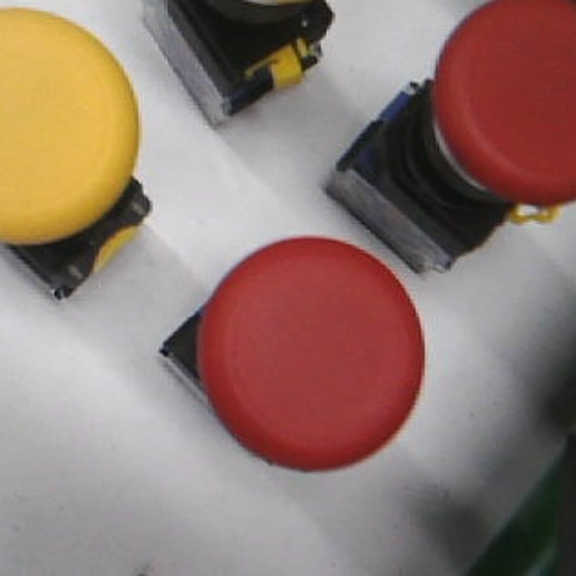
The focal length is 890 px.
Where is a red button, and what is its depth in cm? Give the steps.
Location: (310, 332)
Endpoints: (231, 272), (393, 434)
Span in the image = sqrt((393 - 231)^2 + (434 - 272)^2) = 229 px
True span: about 3.8 cm
Depth = focal length * true span / span in the image = 890 * 3.8 / 229 = 14.8 cm
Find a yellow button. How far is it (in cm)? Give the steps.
Location: (19, 110)
Endpoints: (18, 10), (18, 243)
Span in the image = 243 - 10 = 233 px
True span: about 3.8 cm
Depth = focal length * true span / span in the image = 890 * 3.8 / 233 = 14.5 cm
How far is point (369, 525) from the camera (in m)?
0.22
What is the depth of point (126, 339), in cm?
21.5
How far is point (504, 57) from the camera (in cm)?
15.7
